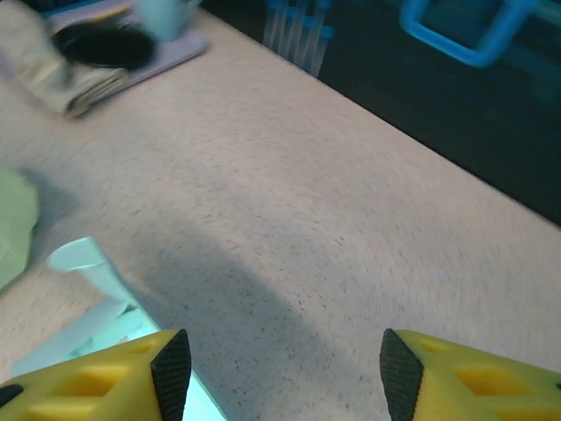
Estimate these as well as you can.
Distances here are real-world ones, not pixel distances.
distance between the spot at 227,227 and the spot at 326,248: 13 cm.
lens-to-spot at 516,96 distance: 47 cm.
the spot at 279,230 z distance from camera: 45 cm.
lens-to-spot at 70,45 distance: 56 cm.
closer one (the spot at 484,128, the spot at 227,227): The spot at 227,227.
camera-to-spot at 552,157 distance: 49 cm.
